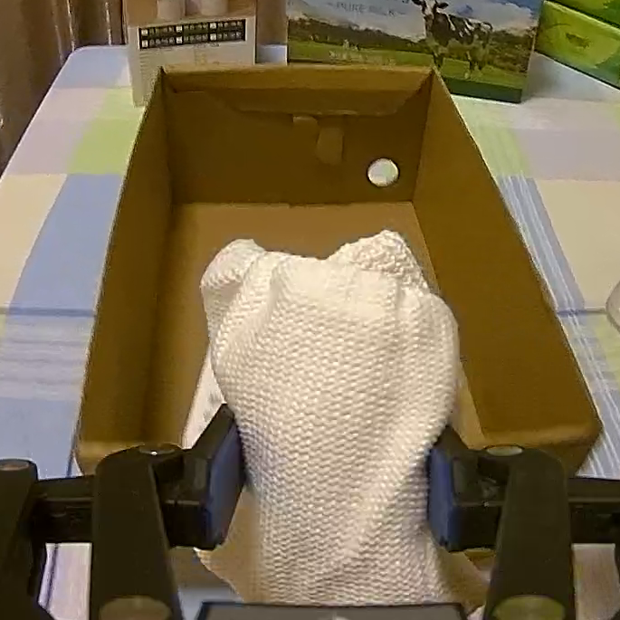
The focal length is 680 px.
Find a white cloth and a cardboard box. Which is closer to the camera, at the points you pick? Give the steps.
White cloth: pixel (333, 360), depth ≈ 12.8 cm
Cardboard box: pixel (519, 261), depth ≈ 34.6 cm
Depths: 12.8 < 34.6
Closer: white cloth
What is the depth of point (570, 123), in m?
0.722
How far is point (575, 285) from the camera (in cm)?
52.0
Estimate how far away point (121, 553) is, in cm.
7.1
